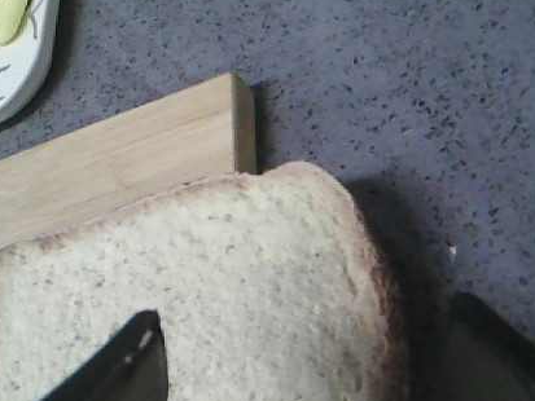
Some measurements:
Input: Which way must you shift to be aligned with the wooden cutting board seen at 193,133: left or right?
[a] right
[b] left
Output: b
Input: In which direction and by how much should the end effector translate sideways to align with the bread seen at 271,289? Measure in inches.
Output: 0.4 inches left
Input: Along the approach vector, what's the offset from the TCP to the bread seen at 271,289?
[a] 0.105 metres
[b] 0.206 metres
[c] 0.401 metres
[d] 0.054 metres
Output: d
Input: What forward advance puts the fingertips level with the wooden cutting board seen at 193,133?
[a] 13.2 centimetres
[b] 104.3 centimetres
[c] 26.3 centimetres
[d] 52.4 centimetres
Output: a
